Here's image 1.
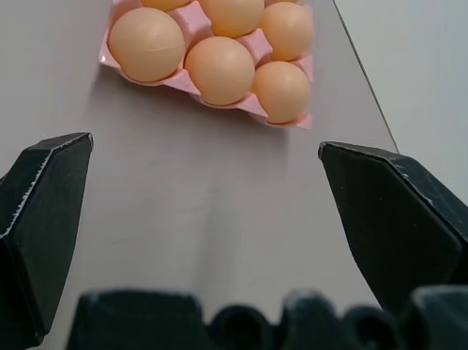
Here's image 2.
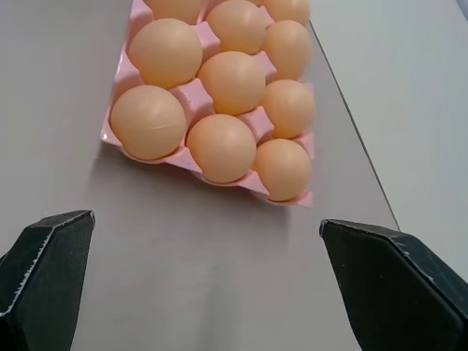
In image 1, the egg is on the left.
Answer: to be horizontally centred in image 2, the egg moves right.
